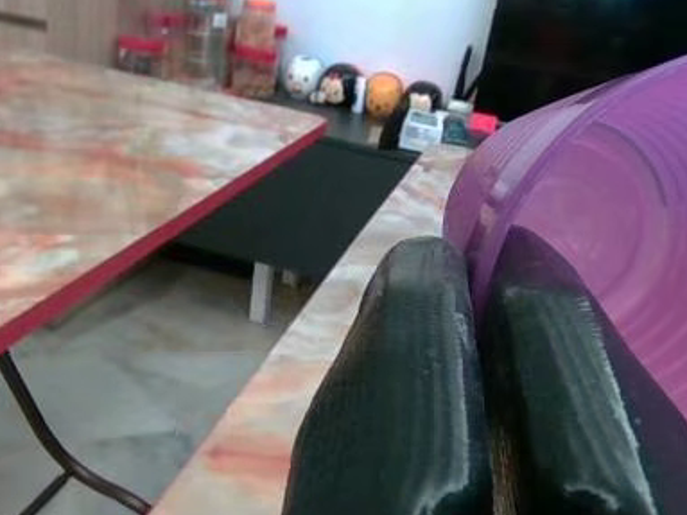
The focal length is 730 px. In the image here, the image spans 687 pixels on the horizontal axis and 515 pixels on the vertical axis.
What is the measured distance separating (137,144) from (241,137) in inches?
5.57

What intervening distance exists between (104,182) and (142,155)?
0.339 ft

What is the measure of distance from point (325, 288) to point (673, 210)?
0.437 meters

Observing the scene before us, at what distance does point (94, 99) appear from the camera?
100.7 cm

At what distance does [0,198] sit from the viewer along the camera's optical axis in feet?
2.152

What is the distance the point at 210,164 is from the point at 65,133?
6.82 inches

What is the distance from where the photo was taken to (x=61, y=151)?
0.794 m

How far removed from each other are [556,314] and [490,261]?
16mm

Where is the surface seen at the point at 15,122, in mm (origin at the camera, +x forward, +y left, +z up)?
(863, 375, 155)

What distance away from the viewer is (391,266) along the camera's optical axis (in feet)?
0.273

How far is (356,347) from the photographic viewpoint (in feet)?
0.232

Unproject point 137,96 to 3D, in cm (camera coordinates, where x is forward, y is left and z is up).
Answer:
(106.4, 29.5, 23.2)

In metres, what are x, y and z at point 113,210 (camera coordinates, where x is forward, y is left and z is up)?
(0.672, 0.204, 0.042)

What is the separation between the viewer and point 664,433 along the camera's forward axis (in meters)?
0.060

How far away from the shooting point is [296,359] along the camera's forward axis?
18.88 inches

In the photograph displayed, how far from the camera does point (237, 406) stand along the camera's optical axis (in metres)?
0.430

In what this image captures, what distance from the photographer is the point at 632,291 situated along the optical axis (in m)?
0.163
